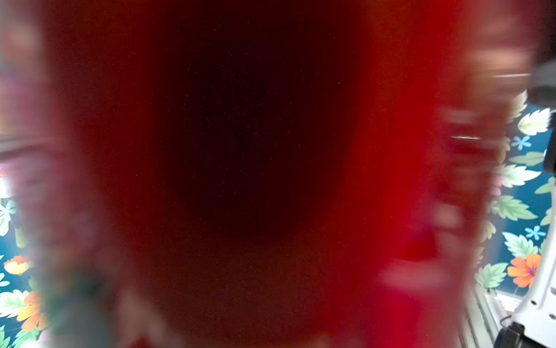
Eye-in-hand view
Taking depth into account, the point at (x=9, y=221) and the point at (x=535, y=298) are 85.1 cm apart.
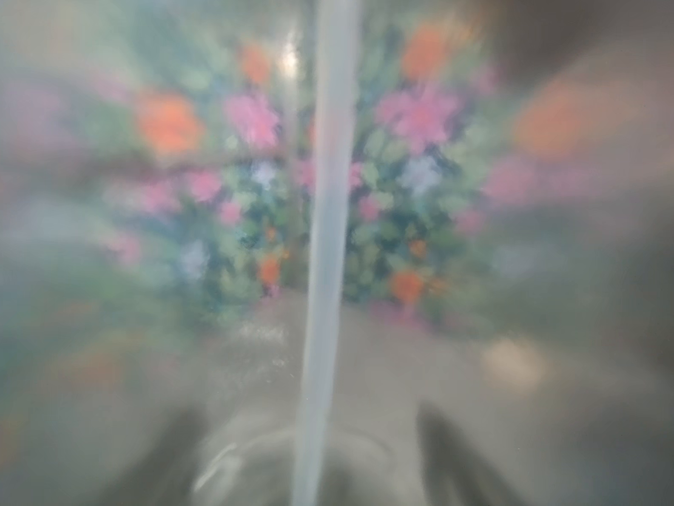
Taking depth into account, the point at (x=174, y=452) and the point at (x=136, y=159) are 52.4 cm apart.
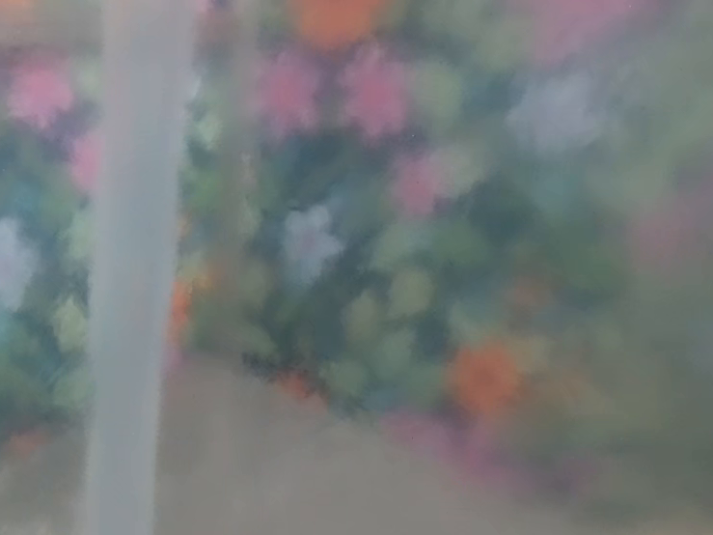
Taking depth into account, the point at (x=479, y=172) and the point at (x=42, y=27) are 41.4 cm apart.
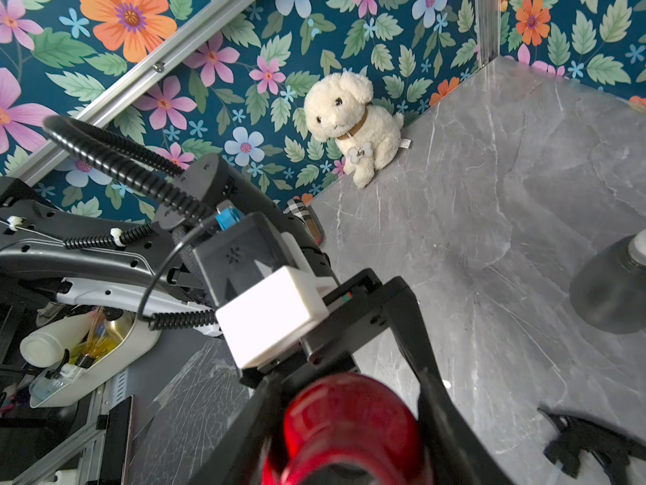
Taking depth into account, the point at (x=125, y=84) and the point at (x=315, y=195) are 45.2 cm apart.
